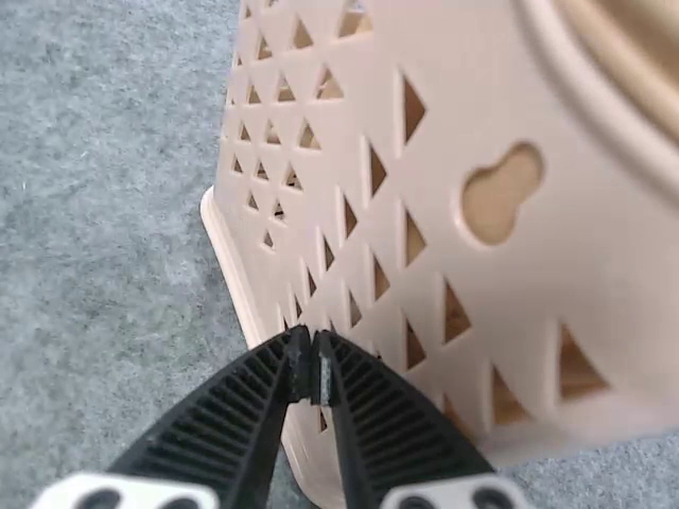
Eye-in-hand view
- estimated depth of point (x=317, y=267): 13.6 cm
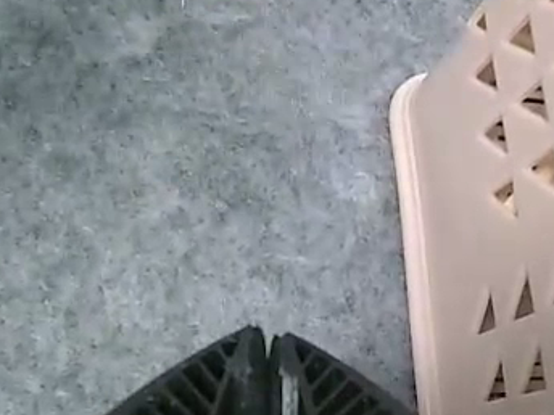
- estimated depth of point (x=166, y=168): 20.0 cm
